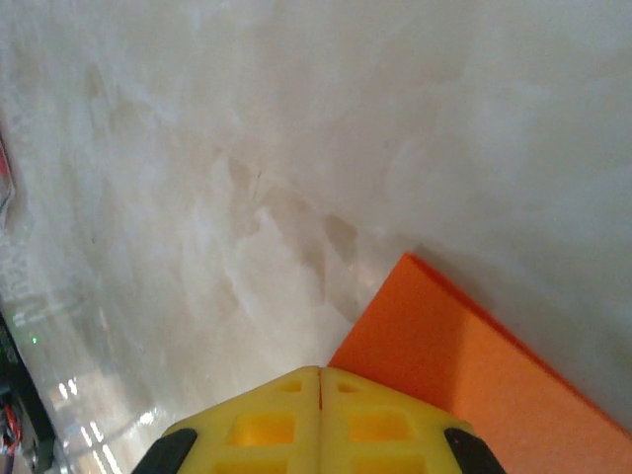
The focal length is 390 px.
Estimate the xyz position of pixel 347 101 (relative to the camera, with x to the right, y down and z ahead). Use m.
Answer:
(0.006, -0.029, 0.080)

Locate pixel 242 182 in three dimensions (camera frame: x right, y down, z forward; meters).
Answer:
(-0.020, -0.016, 0.106)

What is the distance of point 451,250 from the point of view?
7.1 cm

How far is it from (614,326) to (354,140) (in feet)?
0.180

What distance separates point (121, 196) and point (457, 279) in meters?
0.136

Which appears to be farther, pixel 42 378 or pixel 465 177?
pixel 42 378

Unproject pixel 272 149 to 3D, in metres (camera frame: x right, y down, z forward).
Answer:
(-0.011, -0.023, 0.097)

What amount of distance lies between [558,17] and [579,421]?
61 millimetres

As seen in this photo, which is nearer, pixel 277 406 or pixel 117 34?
pixel 277 406

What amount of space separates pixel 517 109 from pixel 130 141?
0.131 metres

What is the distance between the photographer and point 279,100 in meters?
0.092

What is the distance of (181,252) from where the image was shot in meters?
0.132

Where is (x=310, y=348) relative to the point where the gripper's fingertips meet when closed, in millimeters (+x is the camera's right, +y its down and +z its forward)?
(-2, -8, 6)

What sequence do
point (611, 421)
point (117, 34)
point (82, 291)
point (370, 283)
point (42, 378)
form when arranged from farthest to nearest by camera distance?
point (42, 378) → point (82, 291) → point (117, 34) → point (370, 283) → point (611, 421)

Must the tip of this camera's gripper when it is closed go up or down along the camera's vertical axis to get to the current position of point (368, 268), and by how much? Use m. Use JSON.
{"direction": "up", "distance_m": 0.030}

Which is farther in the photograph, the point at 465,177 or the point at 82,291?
the point at 82,291

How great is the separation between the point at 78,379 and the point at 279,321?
19.6 cm

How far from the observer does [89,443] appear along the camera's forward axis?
0.241 m

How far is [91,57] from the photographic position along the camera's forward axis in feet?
0.503

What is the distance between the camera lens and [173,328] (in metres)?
0.145

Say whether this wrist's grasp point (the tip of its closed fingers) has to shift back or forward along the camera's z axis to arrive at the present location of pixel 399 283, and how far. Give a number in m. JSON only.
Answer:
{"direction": "back", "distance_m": 0.018}

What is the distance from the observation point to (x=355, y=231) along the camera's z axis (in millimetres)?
84

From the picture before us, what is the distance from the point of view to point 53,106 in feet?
0.615

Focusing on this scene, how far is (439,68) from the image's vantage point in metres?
0.067

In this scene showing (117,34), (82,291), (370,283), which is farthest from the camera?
(82,291)

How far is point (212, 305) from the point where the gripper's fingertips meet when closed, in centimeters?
4.9

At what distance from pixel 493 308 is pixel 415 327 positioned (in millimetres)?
15
